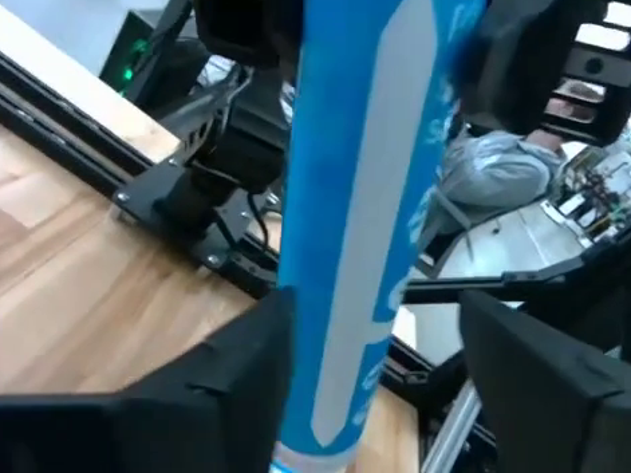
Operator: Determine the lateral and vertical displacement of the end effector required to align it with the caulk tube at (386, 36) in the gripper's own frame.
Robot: Aligning the claw with the caulk tube at (386, 36) in the gripper's frame takes 0.1 cm left and 6.5 cm up.
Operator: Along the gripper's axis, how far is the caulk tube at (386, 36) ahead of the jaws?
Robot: Only counting the approach direction, the caulk tube at (386, 36) is forward of the fingertip plane by 1.5 cm.
